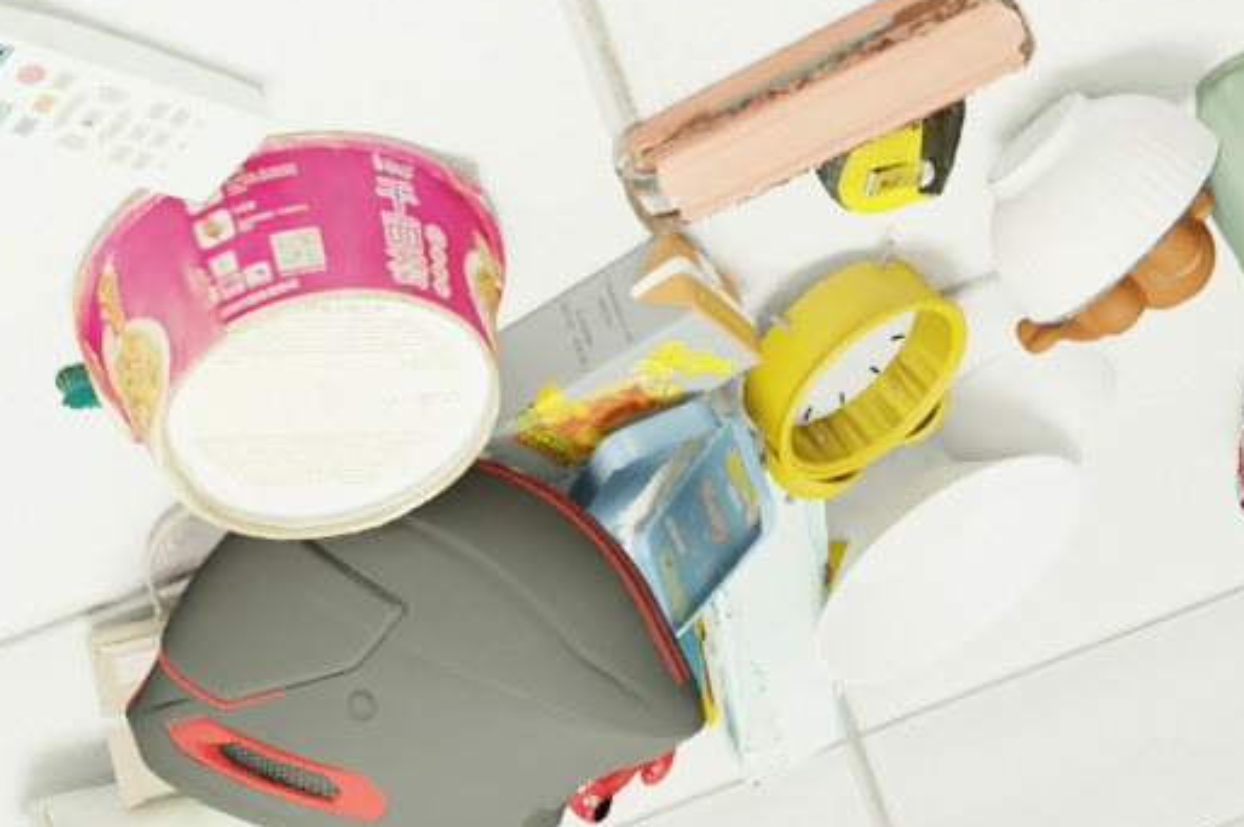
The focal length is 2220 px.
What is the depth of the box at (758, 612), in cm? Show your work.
Opposite edges: (763, 478), (785, 772)
Physical size ~ 15.9 cm
Size in the image = sqrt((785 - 763)**2 + (772 - 478)**2) = 295 px
Depth = focal length * physical size / size in the image = 2220 * 15.9 / 295 = 119.7 cm
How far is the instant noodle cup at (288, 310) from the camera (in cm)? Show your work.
Opposite edges: (75, 329), (497, 329)
Physical size ~ 17.2 cm
Size in the image = 497 - 75 = 422 px
Depth = focal length * physical size / size in the image = 2220 * 17.2 / 422 = 90.5 cm
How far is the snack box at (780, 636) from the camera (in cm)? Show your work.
Opposite edges: (778, 516), (789, 756)
Physical size ~ 14.1 cm
Size in the image = sqrt((789 - 778)**2 + (756 - 516)**2) = 240 px
Depth = focal length * physical size / size in the image = 2220 * 14.1 / 240 = 130.4 cm
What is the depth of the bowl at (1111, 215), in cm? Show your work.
Opposite edges: (1003, 292), (1188, 108)
Physical size ~ 11.8 cm
Size in the image = sqrt((1188 - 1003)**2 + (292 - 108)**2) = 261 px
Depth = focal length * physical size / size in the image = 2220 * 11.8 / 261 = 100.4 cm
